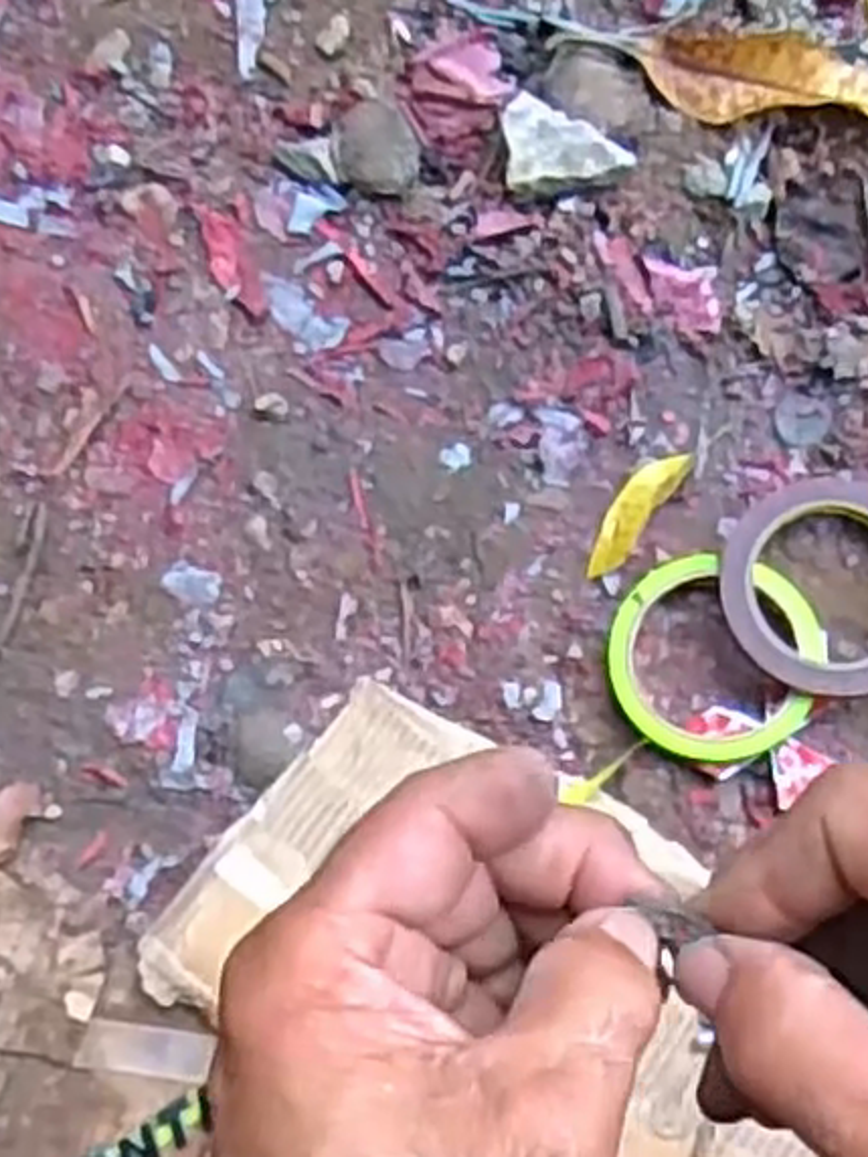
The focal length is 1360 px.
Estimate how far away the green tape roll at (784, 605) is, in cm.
62.5
